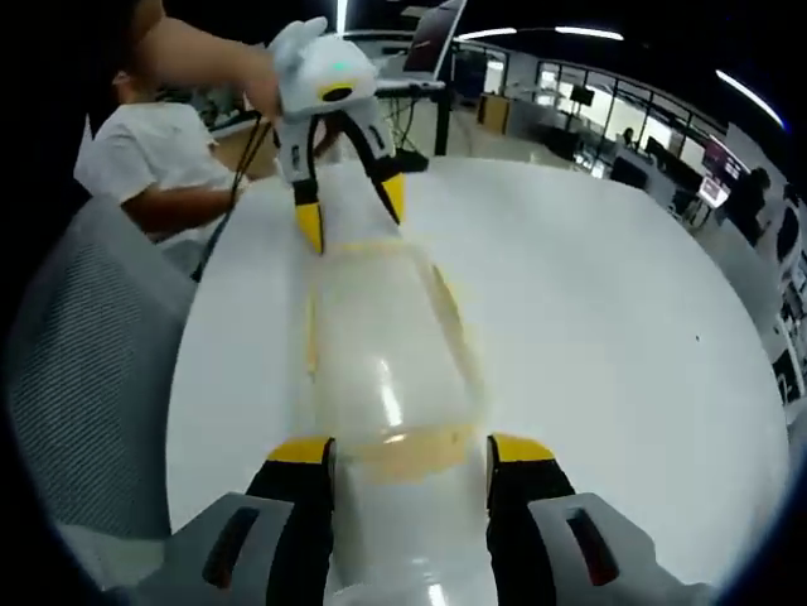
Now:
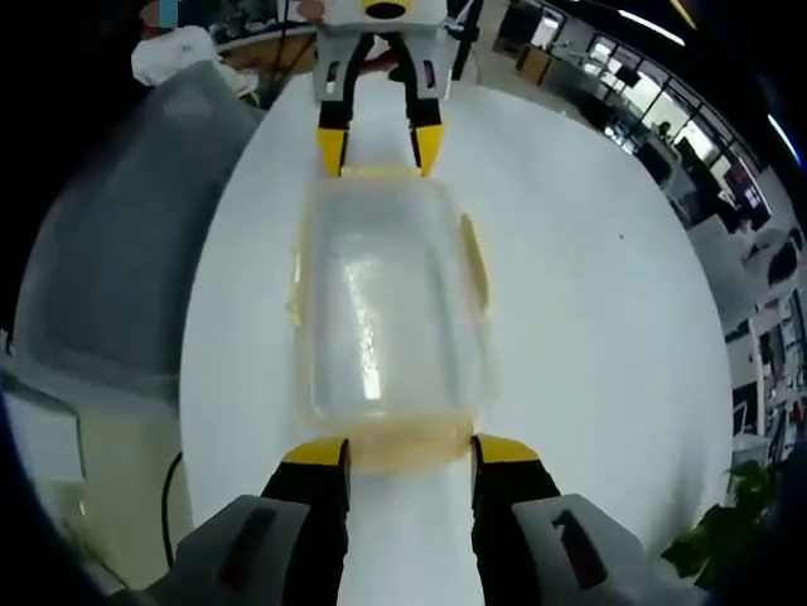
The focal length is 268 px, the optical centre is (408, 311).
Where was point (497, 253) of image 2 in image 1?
[606, 488]
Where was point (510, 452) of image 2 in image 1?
on the gripper
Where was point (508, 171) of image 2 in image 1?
[582, 312]
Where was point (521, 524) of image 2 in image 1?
on the gripper
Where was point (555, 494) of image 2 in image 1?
on the gripper
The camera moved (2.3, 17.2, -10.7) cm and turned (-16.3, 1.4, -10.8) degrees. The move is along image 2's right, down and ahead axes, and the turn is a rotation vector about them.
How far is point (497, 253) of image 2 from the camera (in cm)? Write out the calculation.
Same point in image 1: (606, 488)
Lens distortion: too large to triangulate
Depth ≈ 26.4 cm
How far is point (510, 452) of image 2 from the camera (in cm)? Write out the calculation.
Same point in image 1: it moves with the camera, so can't triangulate
Depth ≈ 8.5 cm
